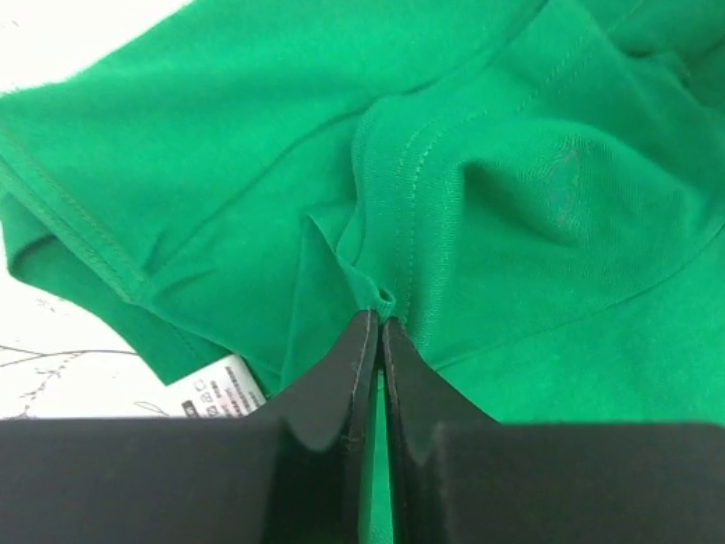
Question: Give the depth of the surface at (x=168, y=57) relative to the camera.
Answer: About 189 millimetres.

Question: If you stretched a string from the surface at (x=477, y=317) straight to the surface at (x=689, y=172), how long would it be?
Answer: About 85 millimetres.

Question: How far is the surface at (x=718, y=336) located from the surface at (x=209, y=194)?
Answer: About 180 millimetres.

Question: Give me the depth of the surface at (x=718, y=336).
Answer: About 181 millimetres.

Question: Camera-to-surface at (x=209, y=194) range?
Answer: About 186 millimetres.

